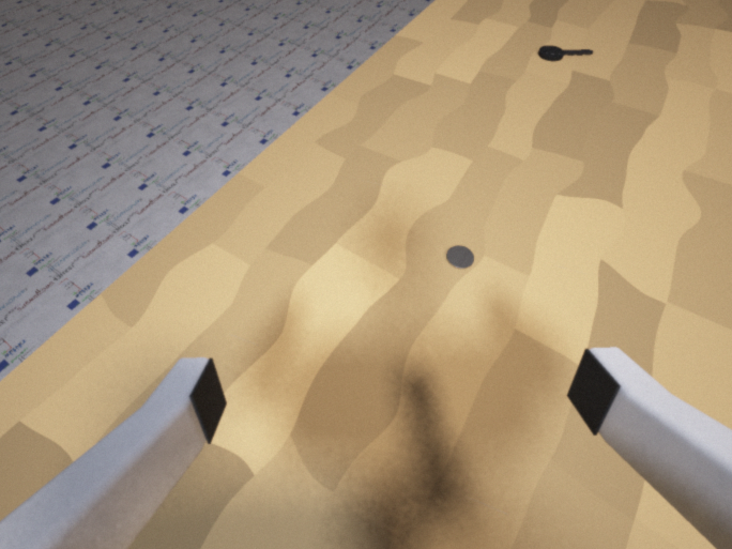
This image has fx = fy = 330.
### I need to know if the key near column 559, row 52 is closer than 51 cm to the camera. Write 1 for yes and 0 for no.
1

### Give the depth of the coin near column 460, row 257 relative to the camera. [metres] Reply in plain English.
The estimated depth of the coin near column 460, row 257 from the camera is 0.235 m.

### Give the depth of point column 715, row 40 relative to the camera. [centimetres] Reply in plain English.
From where the picture was taken, point column 715, row 40 is about 39.1 cm away.

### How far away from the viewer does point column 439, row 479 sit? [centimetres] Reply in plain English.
The range from the camera to point column 439, row 479 is 17.0 cm.

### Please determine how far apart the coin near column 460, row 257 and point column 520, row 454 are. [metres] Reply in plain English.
Measured in 3D, the distance from the coin near column 460, row 257 to point column 520, row 454 is 0.121 m.

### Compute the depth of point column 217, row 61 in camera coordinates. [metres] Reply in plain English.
Point column 217, row 61 appears at a camera distance of 1.708 m.

